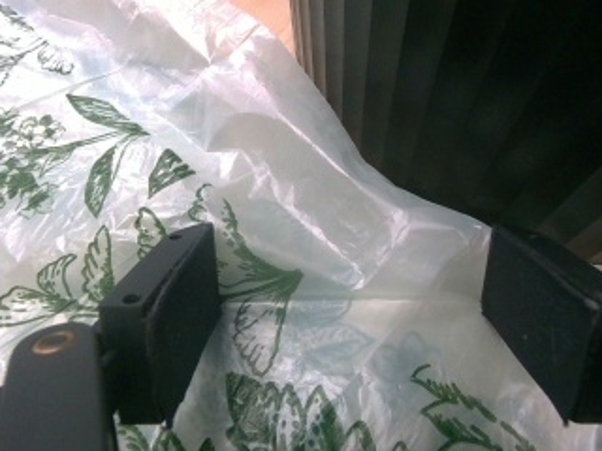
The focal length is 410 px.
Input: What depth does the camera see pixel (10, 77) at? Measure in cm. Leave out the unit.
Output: 12.5
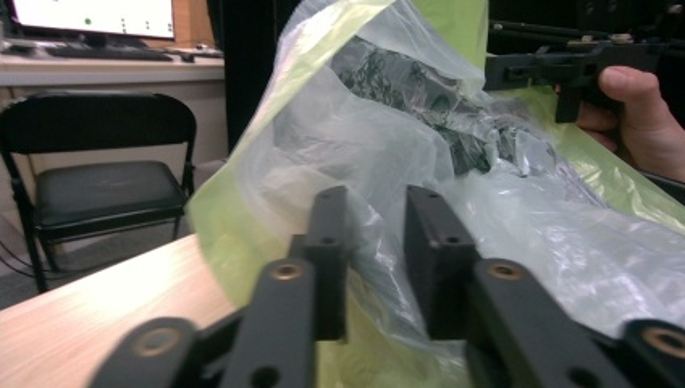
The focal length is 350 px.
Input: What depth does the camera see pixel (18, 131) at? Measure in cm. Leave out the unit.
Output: 81.6
